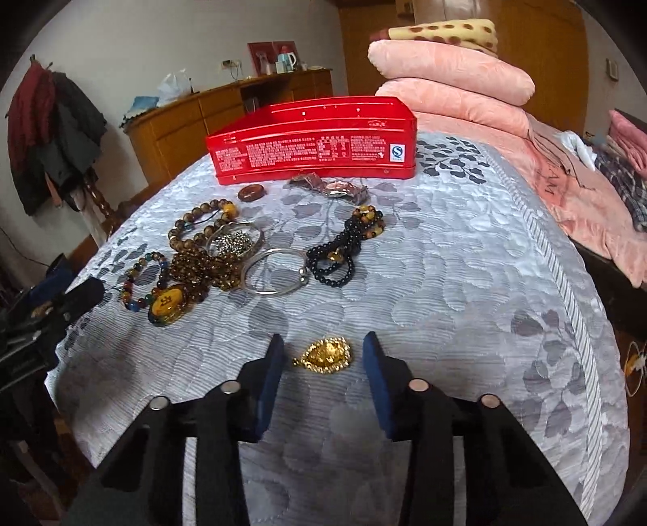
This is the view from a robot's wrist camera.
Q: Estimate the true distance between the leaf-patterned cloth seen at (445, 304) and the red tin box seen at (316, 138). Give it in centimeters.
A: 20.4 cm
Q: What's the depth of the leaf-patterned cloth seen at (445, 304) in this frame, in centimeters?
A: 13.6 cm
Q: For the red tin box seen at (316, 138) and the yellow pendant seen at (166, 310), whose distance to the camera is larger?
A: The red tin box
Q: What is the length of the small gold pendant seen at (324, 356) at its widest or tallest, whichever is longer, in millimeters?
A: 30 mm
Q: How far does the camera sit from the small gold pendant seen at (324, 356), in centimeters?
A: 12.2 cm
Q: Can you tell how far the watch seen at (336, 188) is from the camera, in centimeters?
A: 23.1 cm
